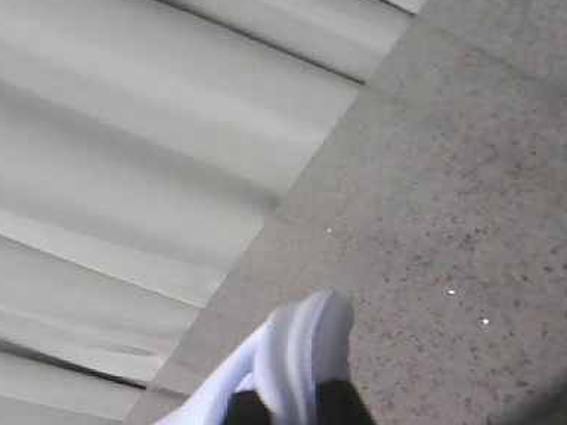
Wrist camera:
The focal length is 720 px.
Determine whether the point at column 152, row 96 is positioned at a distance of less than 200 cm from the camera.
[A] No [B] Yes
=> [B] Yes
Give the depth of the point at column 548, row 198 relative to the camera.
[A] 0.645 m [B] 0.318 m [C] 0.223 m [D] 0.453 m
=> [B] 0.318 m
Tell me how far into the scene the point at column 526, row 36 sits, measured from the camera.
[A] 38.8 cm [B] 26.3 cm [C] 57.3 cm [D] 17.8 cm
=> [A] 38.8 cm
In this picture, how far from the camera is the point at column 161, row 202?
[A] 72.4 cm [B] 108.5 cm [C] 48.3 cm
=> [A] 72.4 cm
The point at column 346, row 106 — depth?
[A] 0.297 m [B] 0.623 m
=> [B] 0.623 m
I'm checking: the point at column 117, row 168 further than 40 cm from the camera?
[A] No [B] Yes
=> [B] Yes
